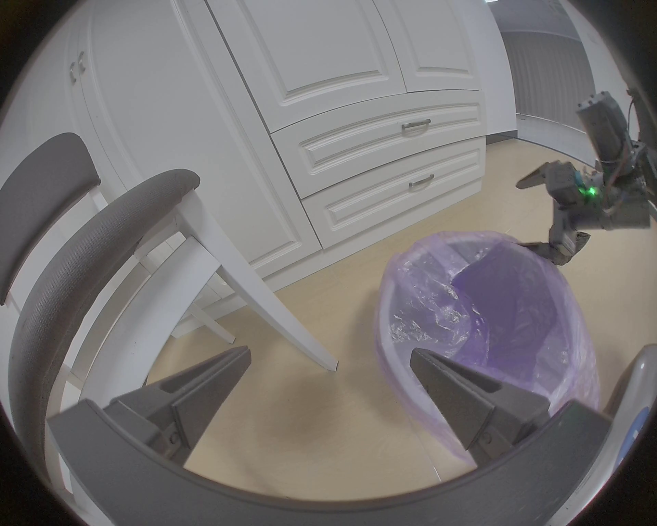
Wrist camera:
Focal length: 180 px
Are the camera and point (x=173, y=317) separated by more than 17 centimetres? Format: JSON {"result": false}
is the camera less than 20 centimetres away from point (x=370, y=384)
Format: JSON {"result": false}
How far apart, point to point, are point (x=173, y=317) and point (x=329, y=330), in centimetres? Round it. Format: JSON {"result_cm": 39}
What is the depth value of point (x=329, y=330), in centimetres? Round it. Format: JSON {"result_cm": 45}
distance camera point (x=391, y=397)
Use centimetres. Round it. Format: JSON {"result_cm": 29}
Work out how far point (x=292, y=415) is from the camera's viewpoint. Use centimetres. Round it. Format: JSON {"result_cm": 31}
